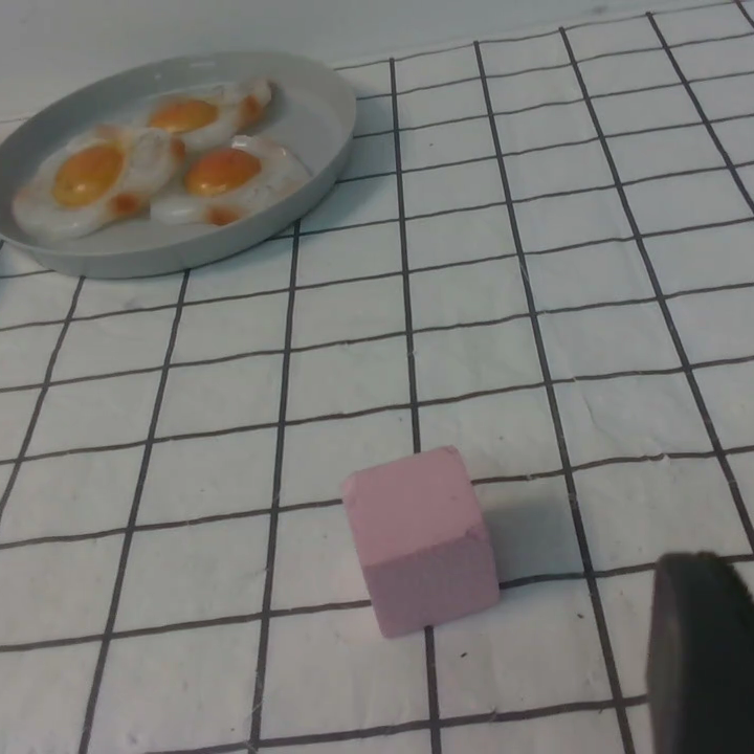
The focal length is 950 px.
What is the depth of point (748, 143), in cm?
42.4
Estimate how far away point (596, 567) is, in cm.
27.6
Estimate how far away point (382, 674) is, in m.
0.262
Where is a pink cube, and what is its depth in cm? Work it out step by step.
Position in the image: (412, 509)
Edge pixels: (398, 459), (445, 621)
Apparent span = sqrt((445 - 398)**2 + (621 - 459)**2) = 169 px
Actual span ~ 4.7 cm
Depth = focal length * actual span / apparent span = 950 * 4.7 / 169 = 26.4 cm
